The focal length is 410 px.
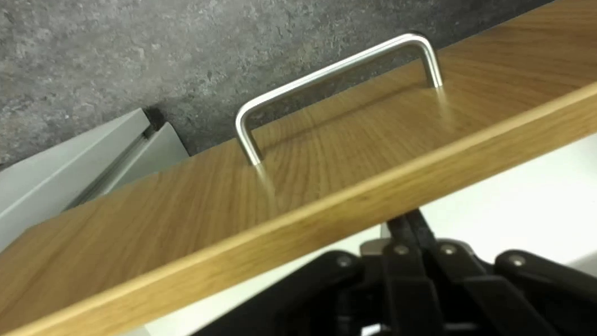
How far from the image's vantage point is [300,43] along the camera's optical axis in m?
0.97

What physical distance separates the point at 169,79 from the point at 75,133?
25.8 cm

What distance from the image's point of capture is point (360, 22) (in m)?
0.96

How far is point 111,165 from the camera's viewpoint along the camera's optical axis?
67.5 centimetres

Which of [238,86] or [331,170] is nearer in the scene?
[331,170]

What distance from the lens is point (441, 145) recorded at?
5.65 inches

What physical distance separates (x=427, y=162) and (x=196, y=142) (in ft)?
3.07

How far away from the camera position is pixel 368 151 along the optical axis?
0.551 feet

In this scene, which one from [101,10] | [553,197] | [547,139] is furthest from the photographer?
[101,10]

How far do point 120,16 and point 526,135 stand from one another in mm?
967

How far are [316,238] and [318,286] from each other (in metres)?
0.04

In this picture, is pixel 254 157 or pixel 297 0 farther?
pixel 297 0

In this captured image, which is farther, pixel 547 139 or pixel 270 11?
pixel 270 11

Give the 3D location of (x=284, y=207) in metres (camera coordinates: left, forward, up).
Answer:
(0.005, 0.152, -0.015)

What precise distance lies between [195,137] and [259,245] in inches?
35.93

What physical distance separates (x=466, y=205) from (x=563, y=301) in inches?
8.35

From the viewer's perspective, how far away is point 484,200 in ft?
1.00

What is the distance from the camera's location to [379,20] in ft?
3.15

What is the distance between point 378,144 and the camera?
16.9cm

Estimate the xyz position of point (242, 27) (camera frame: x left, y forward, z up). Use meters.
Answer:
(0.125, 0.950, 0.317)

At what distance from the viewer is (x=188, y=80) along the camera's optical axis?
0.98 metres

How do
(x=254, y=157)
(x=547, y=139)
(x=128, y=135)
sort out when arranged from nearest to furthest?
(x=547, y=139)
(x=254, y=157)
(x=128, y=135)

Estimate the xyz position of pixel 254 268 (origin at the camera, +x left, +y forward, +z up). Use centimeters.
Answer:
(1.6, 15.1, -3.7)
